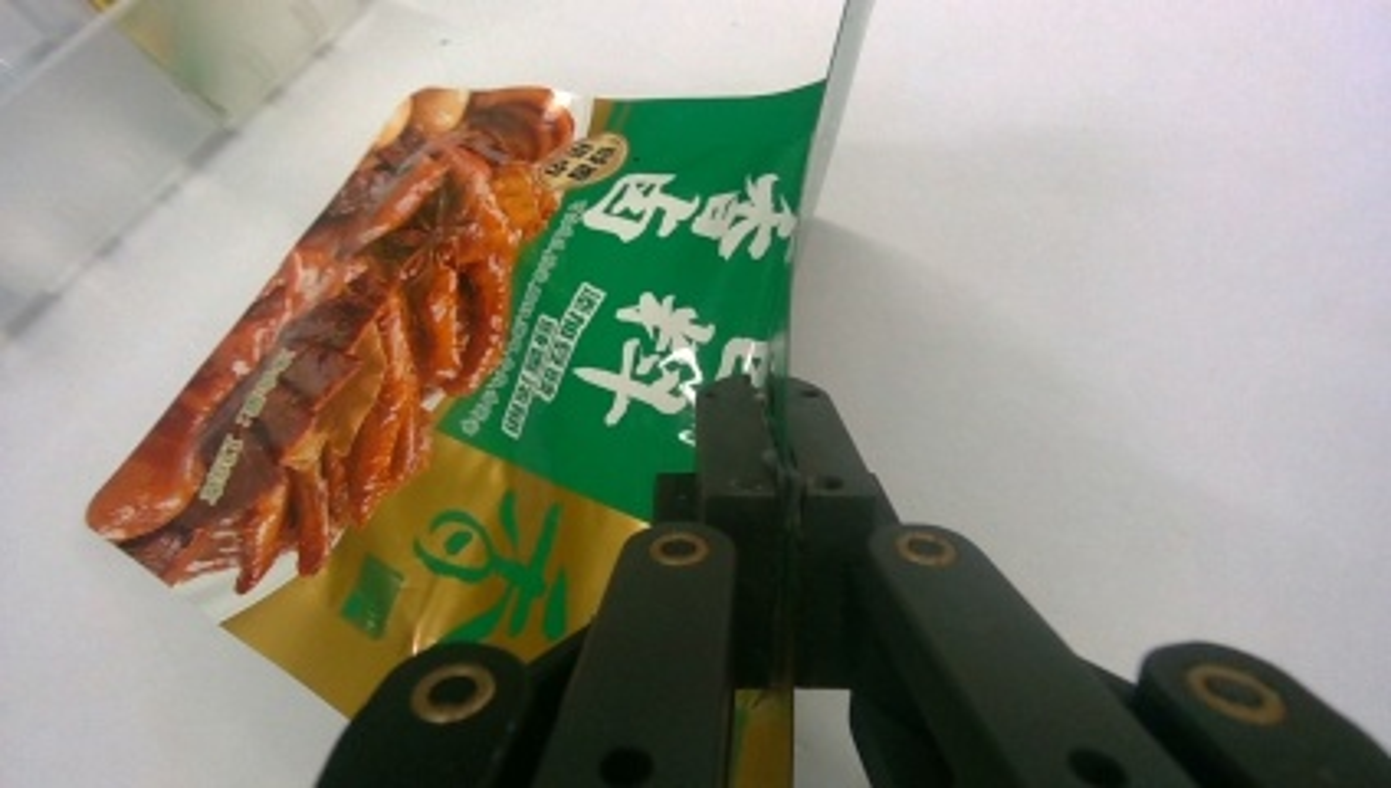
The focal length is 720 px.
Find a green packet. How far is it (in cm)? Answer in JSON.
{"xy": [378, 487], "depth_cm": 16.7}
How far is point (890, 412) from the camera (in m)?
0.17
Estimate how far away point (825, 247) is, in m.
0.19
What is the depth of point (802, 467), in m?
0.08
